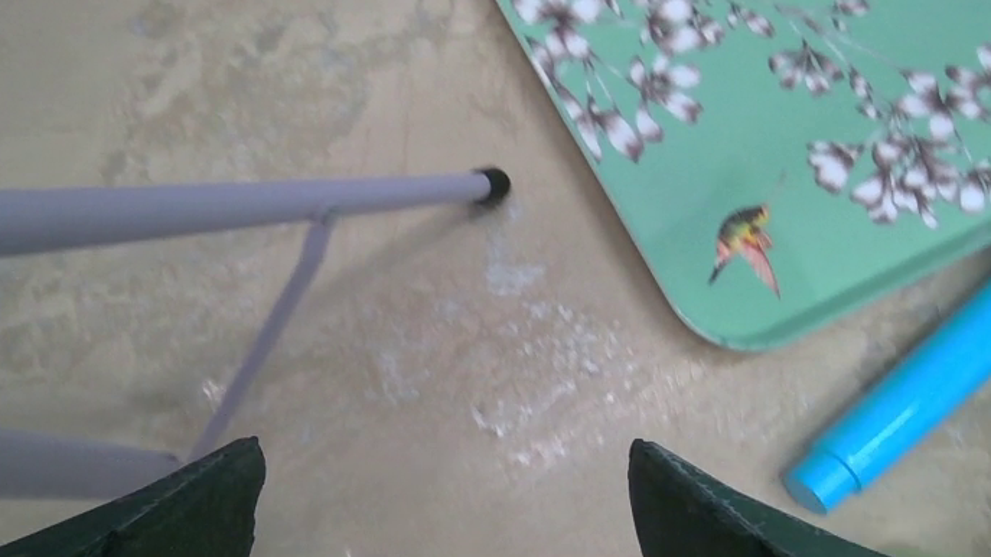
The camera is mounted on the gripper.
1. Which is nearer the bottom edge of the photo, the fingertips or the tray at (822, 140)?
the fingertips
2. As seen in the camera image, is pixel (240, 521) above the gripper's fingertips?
no
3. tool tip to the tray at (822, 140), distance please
33.1 centimetres
